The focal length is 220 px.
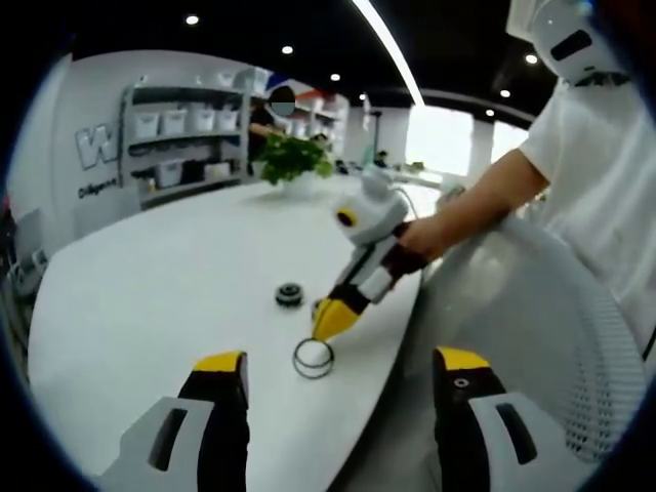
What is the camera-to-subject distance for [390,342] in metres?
0.25

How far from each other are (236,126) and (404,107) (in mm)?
4164

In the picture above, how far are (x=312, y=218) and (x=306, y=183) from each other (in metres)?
0.32

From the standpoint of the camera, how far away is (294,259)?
17.08 inches

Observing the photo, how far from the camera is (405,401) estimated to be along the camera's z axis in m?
0.18

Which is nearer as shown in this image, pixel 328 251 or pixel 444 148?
pixel 328 251

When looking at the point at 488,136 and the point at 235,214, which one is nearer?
the point at 235,214

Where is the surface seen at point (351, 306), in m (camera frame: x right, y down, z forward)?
(0.015, 0.054, 0.207)

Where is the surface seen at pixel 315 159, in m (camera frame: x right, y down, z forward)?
(-0.082, -0.380, 0.840)

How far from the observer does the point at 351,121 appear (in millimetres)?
4840

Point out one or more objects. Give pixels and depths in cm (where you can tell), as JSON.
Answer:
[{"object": "mesh chair", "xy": [532, 309]}, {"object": "rings", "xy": [313, 357]}, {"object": "wheel", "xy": [290, 294], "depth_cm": 30.1}]

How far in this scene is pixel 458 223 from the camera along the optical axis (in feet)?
0.83

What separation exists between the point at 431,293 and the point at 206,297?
36.5 cm

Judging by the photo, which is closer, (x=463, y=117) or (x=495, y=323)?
(x=495, y=323)

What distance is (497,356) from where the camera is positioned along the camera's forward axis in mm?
132

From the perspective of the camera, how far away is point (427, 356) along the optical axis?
224 millimetres

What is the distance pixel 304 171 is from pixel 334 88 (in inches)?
178.92

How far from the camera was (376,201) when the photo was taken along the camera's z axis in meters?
0.23
